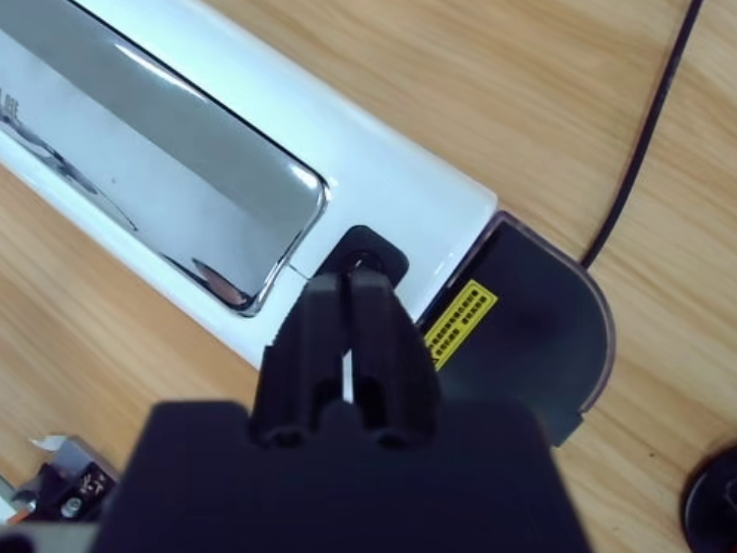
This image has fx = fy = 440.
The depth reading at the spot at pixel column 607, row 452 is 32.5 cm.
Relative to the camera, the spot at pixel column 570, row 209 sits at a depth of 31.8 cm.
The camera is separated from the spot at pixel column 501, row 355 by 17.0 cm.
